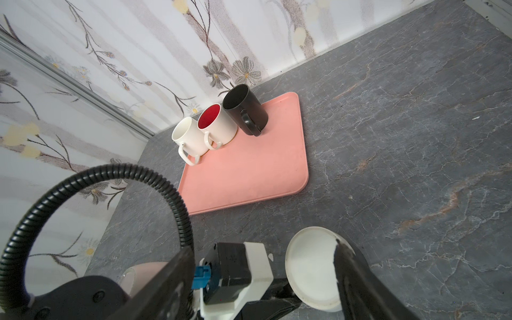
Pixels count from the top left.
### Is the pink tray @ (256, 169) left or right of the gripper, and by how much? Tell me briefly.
Around 0.9 cm to the left.

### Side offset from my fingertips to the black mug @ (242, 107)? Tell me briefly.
From here, 4.1 cm to the left.

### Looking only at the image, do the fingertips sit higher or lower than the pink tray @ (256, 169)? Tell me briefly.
The fingertips are lower in the image.

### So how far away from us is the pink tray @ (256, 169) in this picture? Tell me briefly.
Maybe 41.8 cm.

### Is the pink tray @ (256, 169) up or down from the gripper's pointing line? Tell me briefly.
It's down.

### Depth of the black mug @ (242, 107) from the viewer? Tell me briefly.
It's about 41.4 cm away.

